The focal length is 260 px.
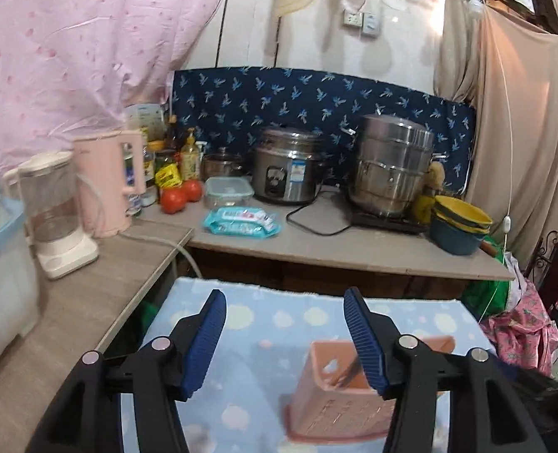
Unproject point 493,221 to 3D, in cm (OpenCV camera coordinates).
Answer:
(110.5, -2.5, 97.9)

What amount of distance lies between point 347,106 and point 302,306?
0.87 metres

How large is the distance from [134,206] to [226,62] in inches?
32.85

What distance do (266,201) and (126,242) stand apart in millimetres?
506

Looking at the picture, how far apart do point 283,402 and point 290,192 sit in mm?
687

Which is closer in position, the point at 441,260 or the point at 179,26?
the point at 441,260

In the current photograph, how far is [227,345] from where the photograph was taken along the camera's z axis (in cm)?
37.0

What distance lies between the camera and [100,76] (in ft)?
1.80

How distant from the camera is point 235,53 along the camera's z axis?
1019mm

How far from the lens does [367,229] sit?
0.82 meters

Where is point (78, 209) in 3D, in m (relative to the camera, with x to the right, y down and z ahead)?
(-0.452, -0.037, 0.447)

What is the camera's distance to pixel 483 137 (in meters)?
0.83

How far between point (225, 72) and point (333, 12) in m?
0.61

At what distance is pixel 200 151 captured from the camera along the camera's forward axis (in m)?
0.98

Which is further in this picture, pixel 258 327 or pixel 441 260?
pixel 441 260

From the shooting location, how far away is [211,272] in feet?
2.48

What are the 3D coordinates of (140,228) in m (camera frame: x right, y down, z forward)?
(-0.353, 0.005, 0.587)

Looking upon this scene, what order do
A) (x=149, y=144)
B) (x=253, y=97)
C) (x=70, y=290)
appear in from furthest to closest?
(x=253, y=97), (x=149, y=144), (x=70, y=290)

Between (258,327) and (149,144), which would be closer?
(258,327)

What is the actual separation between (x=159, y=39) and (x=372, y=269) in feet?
3.62

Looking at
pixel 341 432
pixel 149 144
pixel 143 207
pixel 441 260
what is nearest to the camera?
pixel 341 432

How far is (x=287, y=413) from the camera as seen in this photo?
273mm

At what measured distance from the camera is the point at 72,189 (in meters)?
0.42
